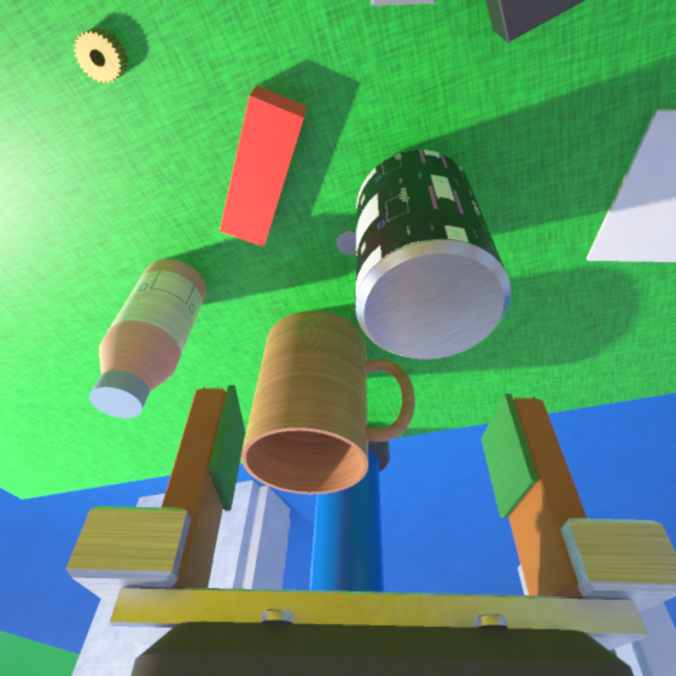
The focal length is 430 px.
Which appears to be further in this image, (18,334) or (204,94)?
(18,334)

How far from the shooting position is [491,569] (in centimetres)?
243.5

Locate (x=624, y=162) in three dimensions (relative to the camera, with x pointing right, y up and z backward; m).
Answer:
(0.174, 0.107, -0.264)

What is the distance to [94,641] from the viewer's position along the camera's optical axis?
1560 mm

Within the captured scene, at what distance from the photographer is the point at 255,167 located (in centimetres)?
25.4

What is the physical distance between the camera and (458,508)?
6.353ft

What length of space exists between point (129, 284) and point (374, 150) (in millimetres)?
215

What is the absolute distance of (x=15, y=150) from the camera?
27.3 centimetres

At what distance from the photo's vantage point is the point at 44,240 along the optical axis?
0.319m

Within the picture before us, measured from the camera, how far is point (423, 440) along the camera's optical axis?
61.78 inches

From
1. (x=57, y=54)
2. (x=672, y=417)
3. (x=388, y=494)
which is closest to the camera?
(x=57, y=54)

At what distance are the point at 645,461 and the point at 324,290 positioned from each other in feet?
5.867

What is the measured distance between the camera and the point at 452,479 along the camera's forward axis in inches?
69.30

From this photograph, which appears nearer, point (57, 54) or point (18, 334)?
point (57, 54)

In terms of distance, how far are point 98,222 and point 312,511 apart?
6.290 feet

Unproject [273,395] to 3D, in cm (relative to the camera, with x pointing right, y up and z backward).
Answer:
(-4.5, -4.0, -30.0)

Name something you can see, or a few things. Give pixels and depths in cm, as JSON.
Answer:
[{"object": "gear", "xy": [92, 57], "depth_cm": 22.9}, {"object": "block", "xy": [261, 164], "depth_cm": 25.3}, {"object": "coin", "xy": [347, 242], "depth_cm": 30.7}, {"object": "bottle", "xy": [147, 337], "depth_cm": 27.0}, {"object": "can", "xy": [425, 258], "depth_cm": 18.8}, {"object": "mug", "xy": [316, 398], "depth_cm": 29.1}]

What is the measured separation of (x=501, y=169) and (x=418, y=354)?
5.28 inches
